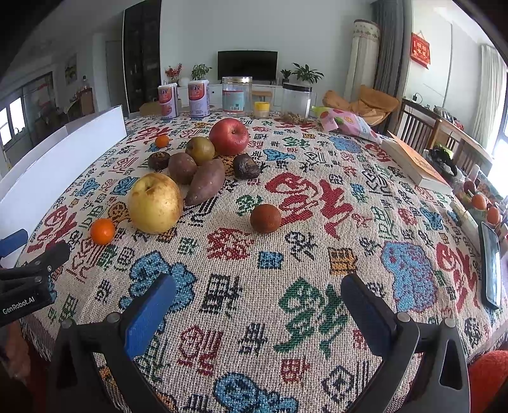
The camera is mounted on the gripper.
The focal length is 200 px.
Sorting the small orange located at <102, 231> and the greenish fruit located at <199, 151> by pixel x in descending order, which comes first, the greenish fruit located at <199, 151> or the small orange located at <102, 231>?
the greenish fruit
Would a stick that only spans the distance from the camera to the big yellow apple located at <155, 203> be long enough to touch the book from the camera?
no
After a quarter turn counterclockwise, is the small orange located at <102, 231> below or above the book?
below
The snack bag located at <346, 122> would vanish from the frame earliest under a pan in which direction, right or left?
left
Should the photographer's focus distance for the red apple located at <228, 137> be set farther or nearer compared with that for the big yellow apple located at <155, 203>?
farther
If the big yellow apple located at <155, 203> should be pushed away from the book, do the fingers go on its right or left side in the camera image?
right
